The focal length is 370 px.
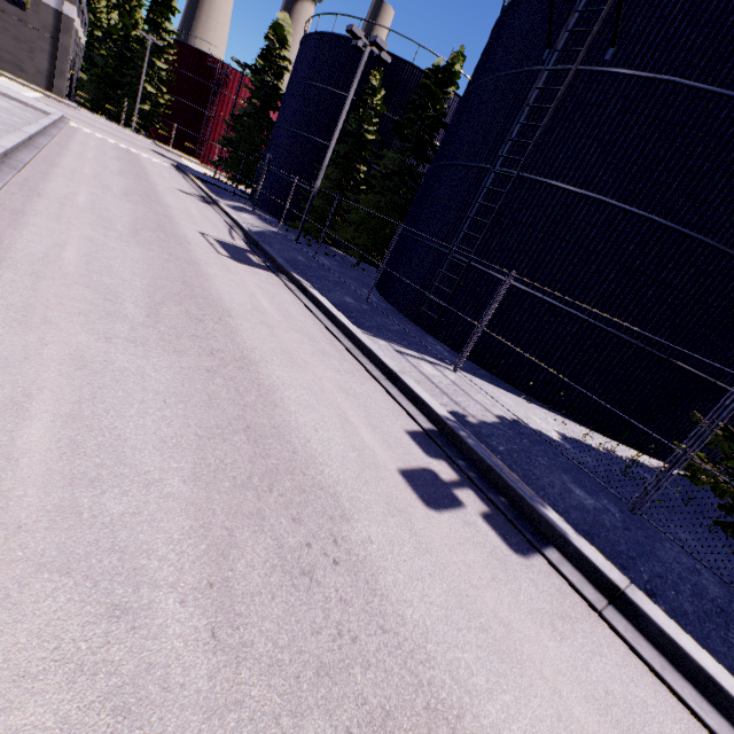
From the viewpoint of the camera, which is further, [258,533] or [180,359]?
[180,359]

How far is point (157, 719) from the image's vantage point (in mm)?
1978

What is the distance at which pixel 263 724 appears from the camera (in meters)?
2.15

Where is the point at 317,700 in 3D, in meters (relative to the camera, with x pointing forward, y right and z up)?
(2.37, -0.32, -2.15)

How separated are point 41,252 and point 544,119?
1331 centimetres

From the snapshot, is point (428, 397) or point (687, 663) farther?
point (428, 397)

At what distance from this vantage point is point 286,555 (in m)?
3.19

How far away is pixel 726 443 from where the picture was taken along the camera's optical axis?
8352 millimetres

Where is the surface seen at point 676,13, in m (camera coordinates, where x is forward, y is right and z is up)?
(9.55, 8.05, 9.21)

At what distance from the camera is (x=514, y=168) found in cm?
1212

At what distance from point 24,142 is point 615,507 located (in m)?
20.4

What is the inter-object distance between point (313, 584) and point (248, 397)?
2.74 meters

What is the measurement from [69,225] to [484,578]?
10.2 metres

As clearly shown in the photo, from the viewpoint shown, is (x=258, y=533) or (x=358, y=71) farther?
(x=358, y=71)

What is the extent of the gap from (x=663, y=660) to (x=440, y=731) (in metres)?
3.16

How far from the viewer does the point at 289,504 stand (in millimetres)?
3717

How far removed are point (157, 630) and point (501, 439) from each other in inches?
274

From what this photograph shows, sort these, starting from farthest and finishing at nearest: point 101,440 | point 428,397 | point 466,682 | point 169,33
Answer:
1. point 169,33
2. point 428,397
3. point 101,440
4. point 466,682

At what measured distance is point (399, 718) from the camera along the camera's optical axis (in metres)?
2.48

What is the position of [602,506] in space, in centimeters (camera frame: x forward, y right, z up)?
(686, 440, -260)

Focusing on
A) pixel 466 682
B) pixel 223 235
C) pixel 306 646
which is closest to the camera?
pixel 306 646

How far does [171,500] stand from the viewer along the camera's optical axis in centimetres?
317

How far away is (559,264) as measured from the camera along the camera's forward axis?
11328 millimetres
